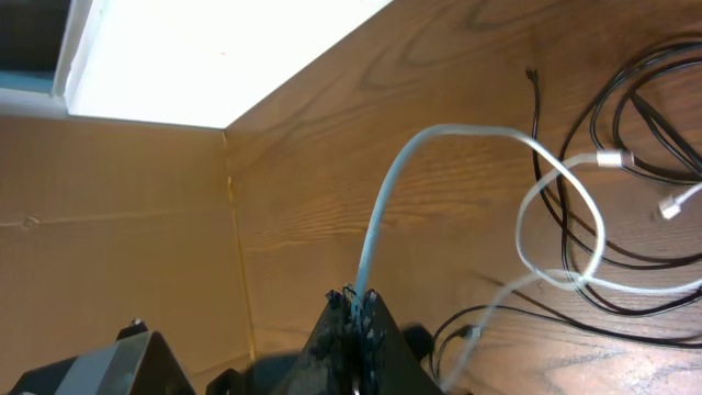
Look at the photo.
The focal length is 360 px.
**Judging by depth only, is pixel (672, 176) nearer to the viewer than pixel (147, 112)?**
Yep

**Who is nearer to the camera, pixel (588, 369) or pixel (20, 144)?**
Pixel (588, 369)

**What is the depth value of pixel (676, 76)? (Unit: m)**
0.337 metres

